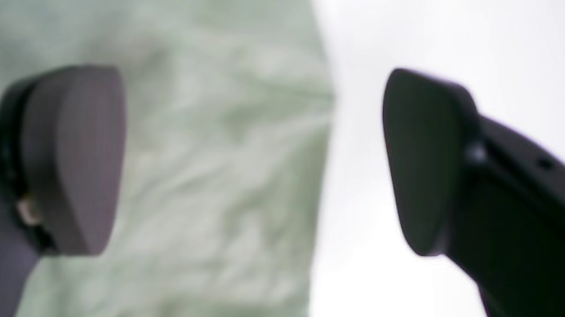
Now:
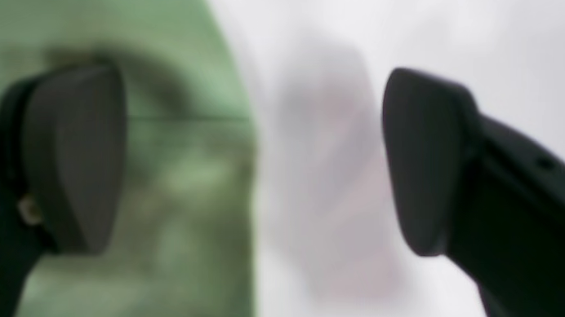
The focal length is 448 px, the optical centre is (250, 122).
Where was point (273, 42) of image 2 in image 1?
[362, 63]
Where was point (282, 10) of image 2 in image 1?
[369, 48]
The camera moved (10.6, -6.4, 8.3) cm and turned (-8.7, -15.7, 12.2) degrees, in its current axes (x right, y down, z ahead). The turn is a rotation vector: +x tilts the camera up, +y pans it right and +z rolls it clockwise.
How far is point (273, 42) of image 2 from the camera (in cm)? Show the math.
Same point in image 1: (362, 63)
Lens distortion: small
With the camera's turn undone = (362, 63) rotated by (8.7, 15.7, -12.2) degrees = (486, -60)
Disparity in x = 486 - 273 = 213 px
Pixels from centre = 486 - 250 = 236 px
Depth = (focal length * move right - pixels from centre * move ahead) / disparity = (448 * 10.6 - 236 * 8.3) / 213 = (4748.8 - 1958.8) / 213 = 2790 / 213 = 13.1 cm
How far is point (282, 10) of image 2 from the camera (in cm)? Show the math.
Same point in image 1: (369, 48)
Lens distortion: small
With the camera's turn undone = (369, 48) rotated by (8.7, 15.7, -12.2) degrees = (493, -80)
Disparity in x = 493 - 282 = 211 px
Pixels from centre = 493 - 250 = 243 px
Depth = (focal length * move right - pixels from centre * move ahead) / disparity = (448 * 10.6 - 243 * 8.3) / 211 = (4748.8 - 2016.9) / 211 = 2731.9 / 211 = 12.9 cm
